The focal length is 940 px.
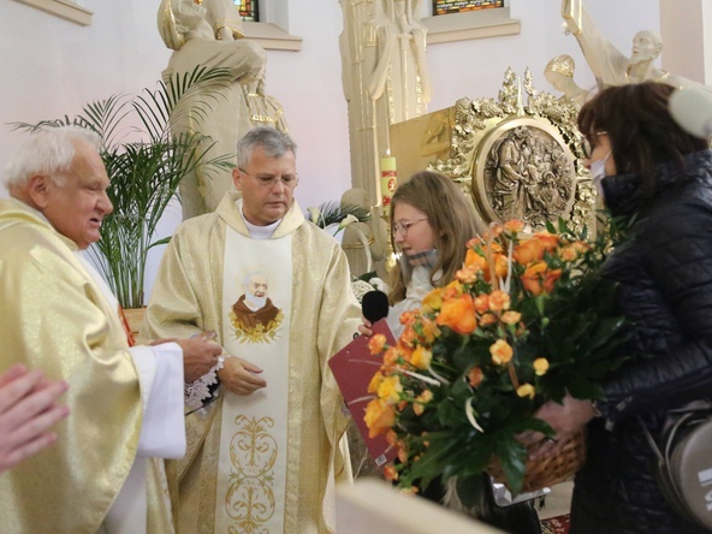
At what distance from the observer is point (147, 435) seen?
245 centimetres

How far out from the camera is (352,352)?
103 inches

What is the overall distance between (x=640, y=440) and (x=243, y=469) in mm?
1914

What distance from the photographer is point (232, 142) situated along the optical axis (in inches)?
267

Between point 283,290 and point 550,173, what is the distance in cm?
307

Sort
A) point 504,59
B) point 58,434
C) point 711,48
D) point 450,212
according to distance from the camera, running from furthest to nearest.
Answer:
point 504,59, point 711,48, point 450,212, point 58,434

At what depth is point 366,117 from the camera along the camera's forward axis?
308 inches

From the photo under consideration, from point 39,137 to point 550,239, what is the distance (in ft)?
4.85

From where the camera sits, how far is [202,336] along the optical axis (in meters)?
2.83

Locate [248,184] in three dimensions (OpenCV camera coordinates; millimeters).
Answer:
(-382, -293, 3339)

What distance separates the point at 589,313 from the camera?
64.8 inches

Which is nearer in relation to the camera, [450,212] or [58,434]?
[58,434]

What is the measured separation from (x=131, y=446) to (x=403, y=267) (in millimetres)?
1010

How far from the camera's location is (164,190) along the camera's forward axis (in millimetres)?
5488

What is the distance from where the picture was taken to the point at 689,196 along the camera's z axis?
163cm

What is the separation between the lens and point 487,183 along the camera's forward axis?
5.84 metres

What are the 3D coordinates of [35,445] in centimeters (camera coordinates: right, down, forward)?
(-46, 25, 135)

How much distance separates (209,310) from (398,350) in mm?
1707

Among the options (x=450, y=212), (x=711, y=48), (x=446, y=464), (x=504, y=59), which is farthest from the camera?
(x=504, y=59)

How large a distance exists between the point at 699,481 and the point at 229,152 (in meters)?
5.57

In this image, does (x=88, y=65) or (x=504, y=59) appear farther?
(x=504, y=59)

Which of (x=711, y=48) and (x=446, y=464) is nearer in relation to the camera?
(x=446, y=464)

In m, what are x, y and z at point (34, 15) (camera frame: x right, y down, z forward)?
(-2.75, -2.15, 8.06)
